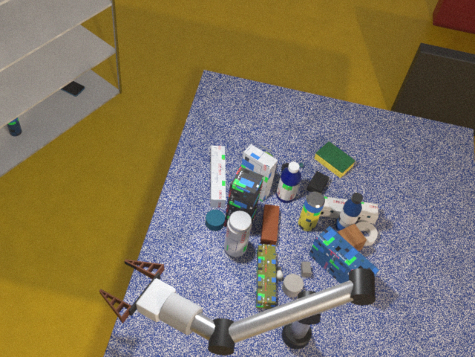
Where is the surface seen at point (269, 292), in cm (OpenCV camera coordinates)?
(8.5, 30.0, 156.7)

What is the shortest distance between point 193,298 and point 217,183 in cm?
35.5

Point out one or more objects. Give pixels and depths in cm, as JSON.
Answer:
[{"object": "jar", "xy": [237, 233], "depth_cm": 155.9}, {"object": "bottle", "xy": [289, 183], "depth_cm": 170.7}]

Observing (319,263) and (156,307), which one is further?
(319,263)

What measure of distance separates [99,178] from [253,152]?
1106mm

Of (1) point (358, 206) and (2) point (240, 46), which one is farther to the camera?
(2) point (240, 46)

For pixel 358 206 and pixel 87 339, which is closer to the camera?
pixel 358 206

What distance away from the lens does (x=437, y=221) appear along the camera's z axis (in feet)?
5.917

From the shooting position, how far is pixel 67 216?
2.445 meters

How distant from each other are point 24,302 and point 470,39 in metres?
2.715

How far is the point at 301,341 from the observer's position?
1500 millimetres

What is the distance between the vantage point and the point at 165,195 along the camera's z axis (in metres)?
1.761

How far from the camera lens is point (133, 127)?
2.758 metres

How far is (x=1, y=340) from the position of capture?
2.122 metres

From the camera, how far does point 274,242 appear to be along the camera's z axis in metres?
1.679

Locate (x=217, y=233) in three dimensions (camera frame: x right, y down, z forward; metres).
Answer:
(-0.056, 0.158, 1.701)

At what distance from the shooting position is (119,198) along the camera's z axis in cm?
252.3

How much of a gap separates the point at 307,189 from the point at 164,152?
1.038 meters
